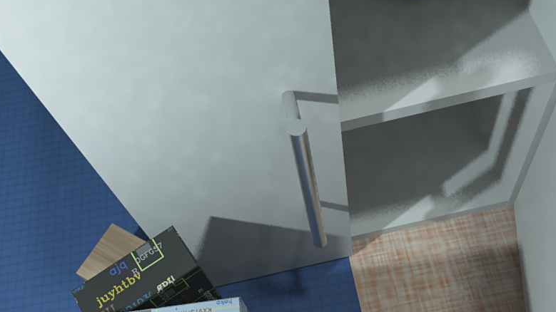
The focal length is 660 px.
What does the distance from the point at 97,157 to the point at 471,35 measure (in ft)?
0.89

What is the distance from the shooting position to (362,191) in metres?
0.64

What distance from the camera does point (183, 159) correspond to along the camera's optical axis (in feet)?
1.38

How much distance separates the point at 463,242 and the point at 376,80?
233 mm

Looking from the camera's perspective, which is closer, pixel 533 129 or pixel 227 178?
pixel 227 178

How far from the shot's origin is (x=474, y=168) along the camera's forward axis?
641 millimetres

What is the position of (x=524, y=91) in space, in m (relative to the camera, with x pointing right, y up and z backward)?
(0.194, 0.051, -0.516)

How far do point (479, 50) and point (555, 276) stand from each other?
17.4cm

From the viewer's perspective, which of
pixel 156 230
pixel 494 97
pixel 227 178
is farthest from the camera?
pixel 494 97

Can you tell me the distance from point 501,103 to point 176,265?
0.32 m

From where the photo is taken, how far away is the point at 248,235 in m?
0.54

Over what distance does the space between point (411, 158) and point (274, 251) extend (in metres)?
0.18

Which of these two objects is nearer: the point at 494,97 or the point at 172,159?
the point at 172,159

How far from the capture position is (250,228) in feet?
1.74

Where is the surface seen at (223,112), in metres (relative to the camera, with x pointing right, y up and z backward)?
(-0.032, 0.026, -0.386)

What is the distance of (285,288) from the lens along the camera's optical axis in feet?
2.04

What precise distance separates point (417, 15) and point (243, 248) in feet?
0.79

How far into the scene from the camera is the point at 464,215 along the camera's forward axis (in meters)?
0.63

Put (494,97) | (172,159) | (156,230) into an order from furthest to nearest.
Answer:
(494,97) > (156,230) > (172,159)

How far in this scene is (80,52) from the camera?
0.32 meters

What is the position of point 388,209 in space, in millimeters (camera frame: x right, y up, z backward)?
(107, -51, -632)

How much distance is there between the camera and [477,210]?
24.67 inches

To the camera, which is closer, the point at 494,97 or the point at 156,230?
the point at 156,230
